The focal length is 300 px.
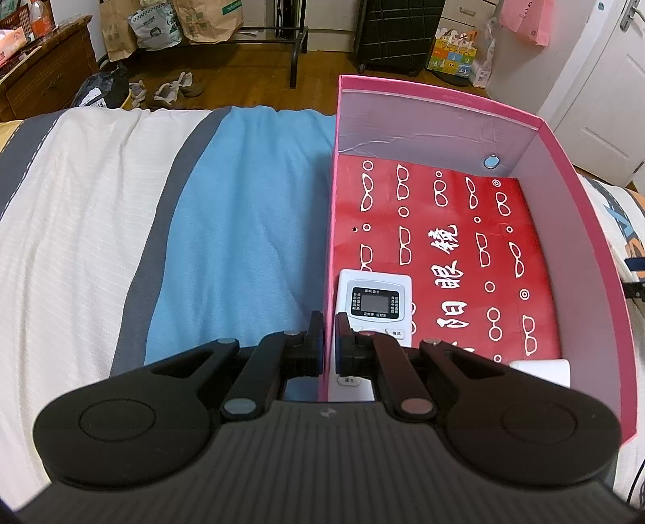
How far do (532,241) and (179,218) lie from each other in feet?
1.08

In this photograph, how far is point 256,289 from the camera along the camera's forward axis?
8.95 inches

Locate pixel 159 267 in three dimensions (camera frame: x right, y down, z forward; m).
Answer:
(-0.140, 0.012, 0.227)

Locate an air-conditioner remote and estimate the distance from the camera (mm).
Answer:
(375, 306), 193 mm

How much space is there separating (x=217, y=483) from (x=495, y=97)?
171.3cm

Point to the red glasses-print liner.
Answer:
(451, 242)

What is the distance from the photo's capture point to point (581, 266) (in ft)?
0.60

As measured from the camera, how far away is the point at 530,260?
233 millimetres

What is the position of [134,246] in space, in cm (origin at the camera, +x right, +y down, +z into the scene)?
(-17.2, -0.6, 23.3)

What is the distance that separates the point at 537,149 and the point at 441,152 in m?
0.10

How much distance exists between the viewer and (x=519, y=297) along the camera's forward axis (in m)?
0.22

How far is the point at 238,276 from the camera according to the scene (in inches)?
9.10

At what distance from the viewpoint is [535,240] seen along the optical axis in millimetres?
241

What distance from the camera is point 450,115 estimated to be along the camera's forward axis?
0.782 feet

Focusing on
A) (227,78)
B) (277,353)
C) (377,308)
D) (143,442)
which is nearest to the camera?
(143,442)

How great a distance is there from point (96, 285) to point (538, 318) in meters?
0.38

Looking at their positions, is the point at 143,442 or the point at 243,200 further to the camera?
the point at 243,200

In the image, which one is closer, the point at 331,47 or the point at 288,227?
the point at 288,227

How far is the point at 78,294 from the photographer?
0.663 ft
